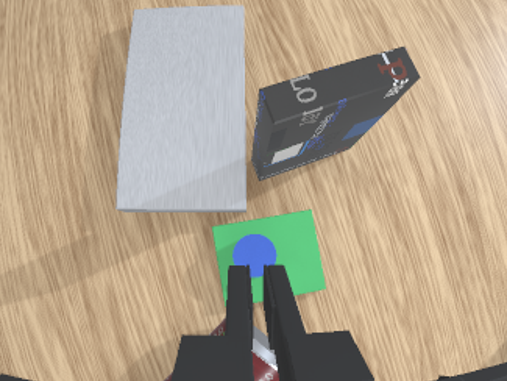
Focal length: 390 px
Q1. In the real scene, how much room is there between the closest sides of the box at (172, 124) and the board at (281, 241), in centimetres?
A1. 0.6

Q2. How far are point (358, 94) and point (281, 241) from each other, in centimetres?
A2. 12.4

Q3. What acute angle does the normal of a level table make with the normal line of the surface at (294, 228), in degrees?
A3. 0

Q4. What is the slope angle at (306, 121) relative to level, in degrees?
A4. 89

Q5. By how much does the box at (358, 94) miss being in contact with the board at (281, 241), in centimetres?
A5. 2.5

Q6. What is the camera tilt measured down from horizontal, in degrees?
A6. 81

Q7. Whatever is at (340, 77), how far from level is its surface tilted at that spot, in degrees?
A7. 0

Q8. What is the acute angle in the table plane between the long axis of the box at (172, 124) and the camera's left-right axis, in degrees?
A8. 89

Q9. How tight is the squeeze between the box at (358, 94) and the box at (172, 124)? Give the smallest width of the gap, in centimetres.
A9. 0.4

